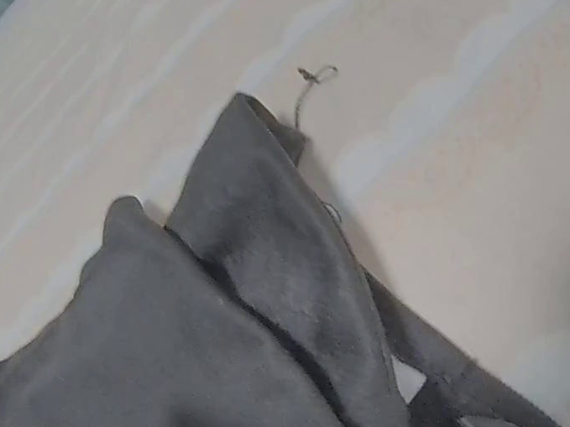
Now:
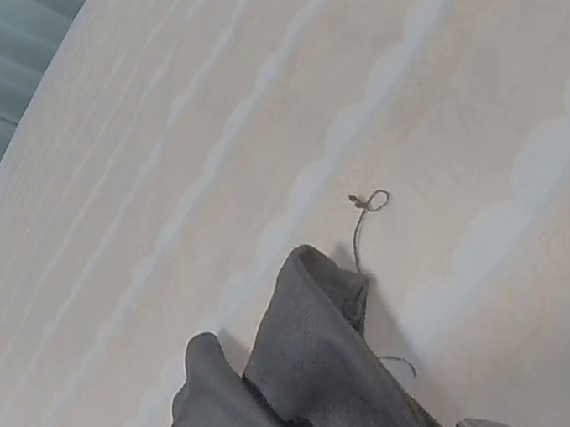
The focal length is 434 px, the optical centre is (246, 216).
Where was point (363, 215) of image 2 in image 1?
[309, 86]
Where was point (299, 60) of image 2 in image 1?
out of view
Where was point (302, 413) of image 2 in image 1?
[219, 253]
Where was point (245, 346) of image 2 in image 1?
[169, 206]
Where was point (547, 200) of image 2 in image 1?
[485, 75]
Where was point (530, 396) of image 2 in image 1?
[457, 237]
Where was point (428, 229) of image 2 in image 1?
[370, 97]
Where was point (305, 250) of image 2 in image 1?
[249, 98]
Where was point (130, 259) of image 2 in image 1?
[66, 149]
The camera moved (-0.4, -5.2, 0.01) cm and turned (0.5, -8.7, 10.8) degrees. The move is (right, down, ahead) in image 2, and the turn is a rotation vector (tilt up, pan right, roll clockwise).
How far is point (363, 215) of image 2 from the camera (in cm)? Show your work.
Match in image 1: (309, 86)
Lens distortion: small
Without the rotation = (309, 86) rotated by (-0.5, 8.7, -10.8) degrees = (351, 70)
Parallax in y = 70 − 215 = -145 px
Pixels from centre = 70 − 216 = -146 px
Depth = (focal length × move down − pixels from centre × move ahead) / parallax = (434 × (-5.2) − (-146) × 0.01) / (-145) = (-2256.8 − (-1.46)) / (-145) = -2255.34 / (-145) = 15.6 cm
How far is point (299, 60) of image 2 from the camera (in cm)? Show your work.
Match in image 1: out of view, so can't triangulate
Depth by eye ≈ 21.4 cm
